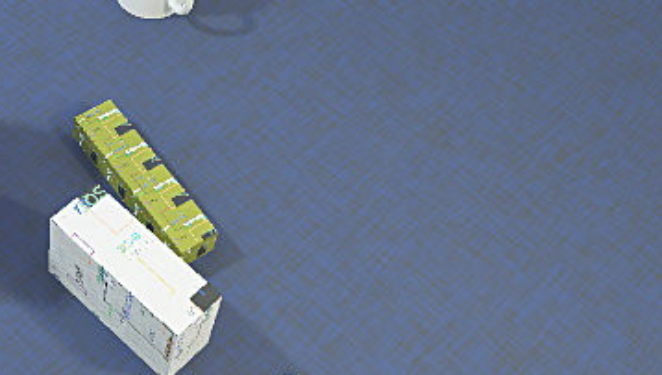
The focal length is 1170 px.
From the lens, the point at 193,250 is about 115.2 cm away.
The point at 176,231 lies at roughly 114.8 cm from the camera.
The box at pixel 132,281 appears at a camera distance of 103.4 cm.
